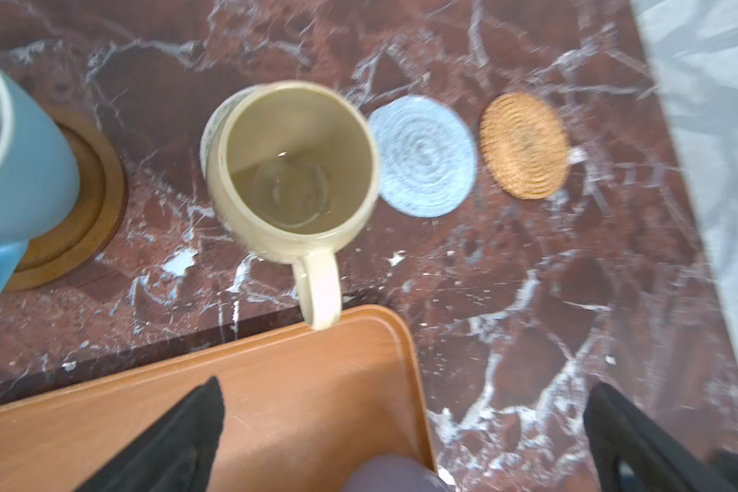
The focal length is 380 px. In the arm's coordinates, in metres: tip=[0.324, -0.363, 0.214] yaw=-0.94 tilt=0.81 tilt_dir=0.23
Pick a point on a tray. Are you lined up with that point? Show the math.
Tray: pixel (324, 394)
Where the gripper would land if it went straight down: (294, 340)
Error right in the picture ≈ 0.023 m
Error up in the picture ≈ -0.035 m
Picture right, in the arm's axes = (cos(yaw), sin(yaw)) = (cos(-0.94), sin(-0.94)) = (0.590, -0.808)
Picture up, in the arm's axes = (-sin(yaw), cos(yaw)) = (0.808, 0.590)
Move = error right · picture right + error up · picture up = 0.023 · (0.590, -0.808) + (-0.035) · (0.808, 0.590) = (-0.015, -0.039) m
Target = tip + move = (0.324, -0.363) + (-0.015, -0.039) = (0.309, -0.402) m
Distance to move = √((-0.015)² + (-0.039)²) = 0.042 m
Lined up (within 0.02 m)? 0.042 ≥ 0.02, so no
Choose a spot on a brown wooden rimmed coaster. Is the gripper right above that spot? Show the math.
Brown wooden rimmed coaster: pixel (75, 240)
Where the gripper would land if it went straight down: (294, 340)
Error right in the picture ≈ -0.136 m
Error up in the picture ≈ 0.060 m
Picture right, in the arm's axes = (cos(yaw), sin(yaw)) = (cos(-0.94), sin(-0.94)) = (0.590, -0.808)
Picture up, in the arm's axes = (-sin(yaw), cos(yaw)) = (0.808, 0.590)
Move = error right · picture right + error up · picture up = -0.136 · (0.590, -0.808) + 0.060 · (0.808, 0.590) = (-0.032, 0.145) m
Target = tip + move = (0.324, -0.363) + (-0.032, 0.145) = (0.292, -0.218) m
Distance to move = √((-0.032)² + 0.145²) = 0.148 m
Lined up (within 0.02 m)? 0.148 ≥ 0.02, so no
